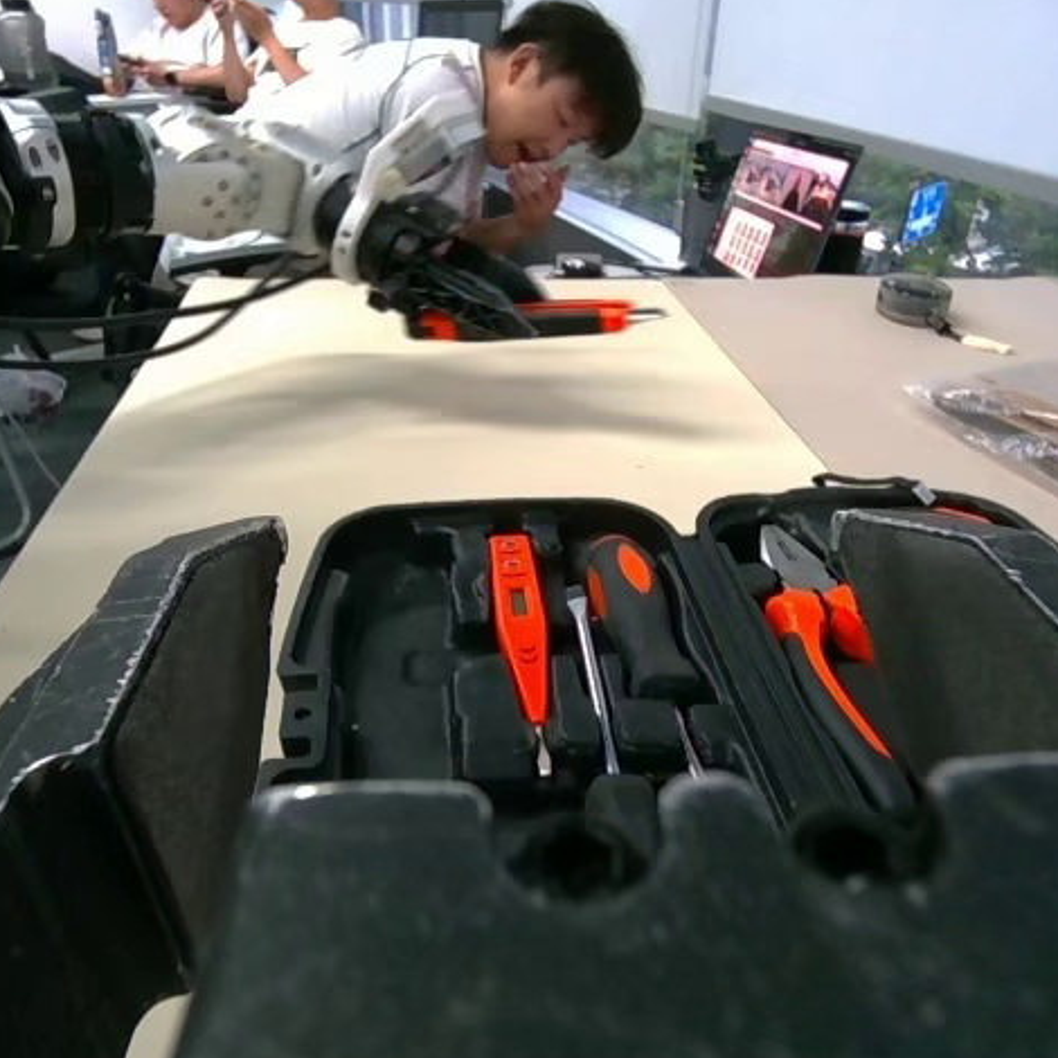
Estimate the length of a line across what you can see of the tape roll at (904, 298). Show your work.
True size ≈ 5.5 cm
Opposite edges: (880, 294), (951, 306)
Size in pixels = sqrt((951 - 880)^2 + (306 - 294)^2) = 72 px
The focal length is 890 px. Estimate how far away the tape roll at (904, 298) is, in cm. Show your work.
Depth = focal length * true size / size in pixels = 890 * 5.5 / 72 = 68.0 cm
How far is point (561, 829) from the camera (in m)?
0.048
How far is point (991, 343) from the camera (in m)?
0.644
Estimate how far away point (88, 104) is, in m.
0.400
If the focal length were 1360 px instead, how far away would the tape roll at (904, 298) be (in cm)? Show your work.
Depth = focal length * true size / size in pixels = 1360 * 5.5 / 72 = 103.9 cm
